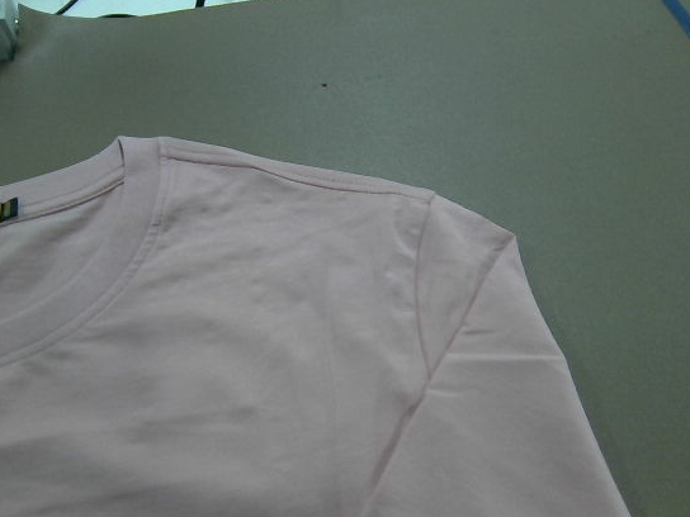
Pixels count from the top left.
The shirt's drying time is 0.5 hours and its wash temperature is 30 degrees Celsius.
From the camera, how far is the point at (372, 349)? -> 24 cm.
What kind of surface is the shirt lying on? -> It is lying on a plain, flat grey-green surface.
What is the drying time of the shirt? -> 0.5 hours
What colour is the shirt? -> The shirt is pale pink.
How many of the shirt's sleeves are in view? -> One sleeve is in view.
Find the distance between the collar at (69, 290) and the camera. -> 24 cm.
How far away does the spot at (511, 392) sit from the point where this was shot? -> 23 cm.
